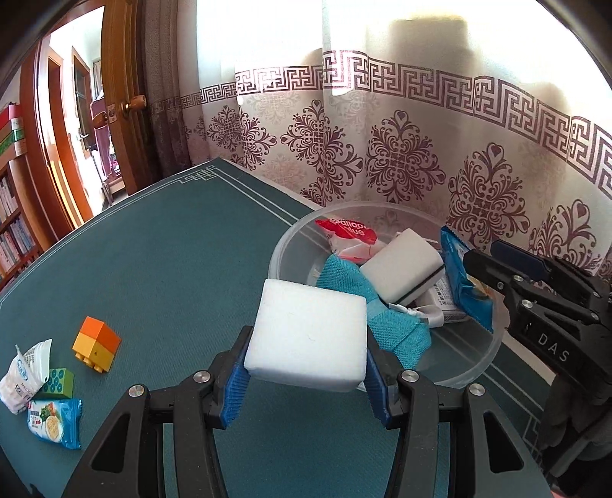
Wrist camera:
Question: Give the depth of the red glue sachet at [346, 231] relative to the camera. (in centimetres)
Answer: 22.4

Question: How far does the camera sit from the green table mat at [172, 268], in centimetres?
Answer: 23.9

Question: Find how much deeper the teal cloth at [386, 325] is than the white foam block at [308, 337] in this image. (in centimetres)
Answer: 5.5

Question: Say whether the spot at [127, 292] sits closer to the lens than the patterned curtain at [421, 161] does.
Answer: Yes.

Question: In terms of distance to the camera, which is greater: the spot at [161, 217] or the spot at [144, 128]?
Answer: spot at [144, 128]

